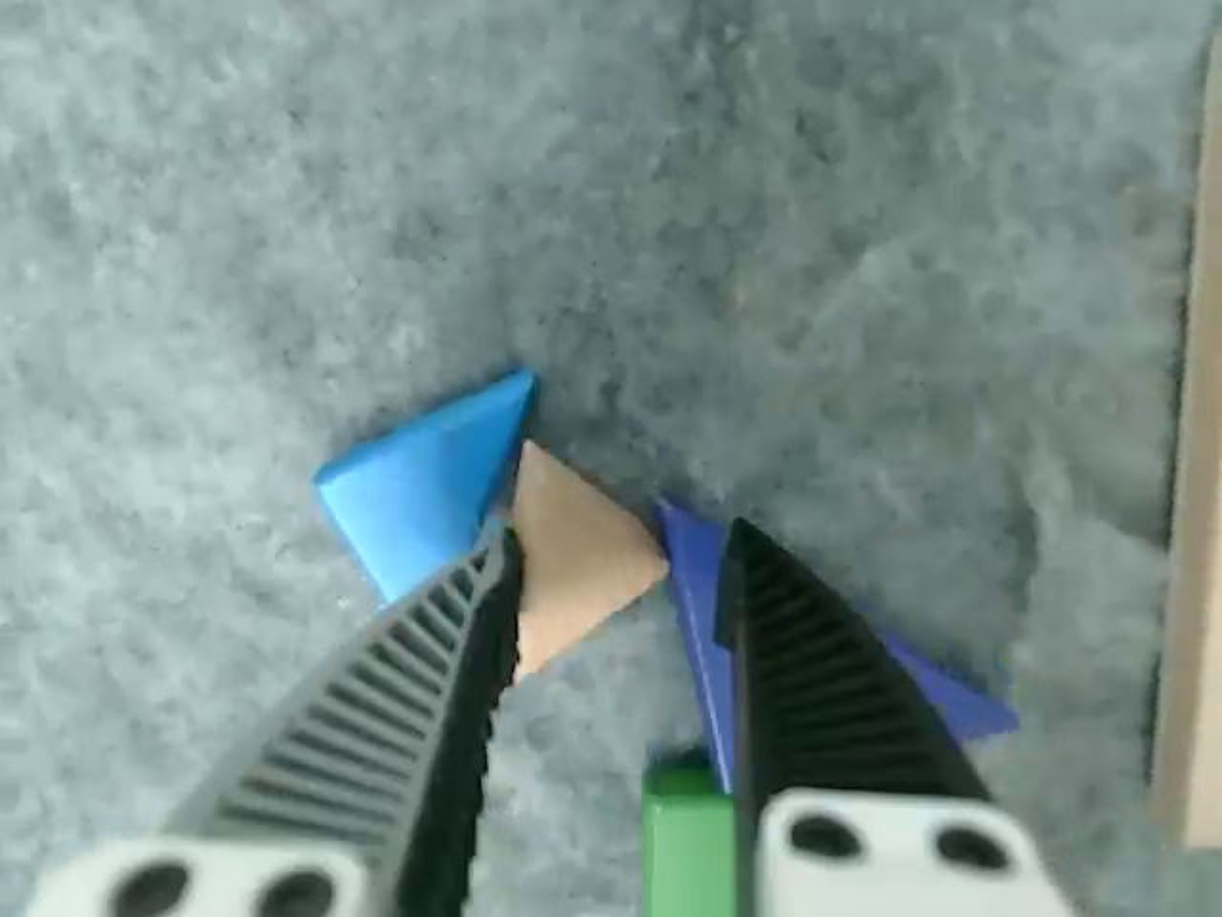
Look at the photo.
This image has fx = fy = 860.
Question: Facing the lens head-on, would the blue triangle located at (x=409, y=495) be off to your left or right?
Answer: Right.

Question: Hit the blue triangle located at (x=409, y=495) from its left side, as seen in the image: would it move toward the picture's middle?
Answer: Yes.

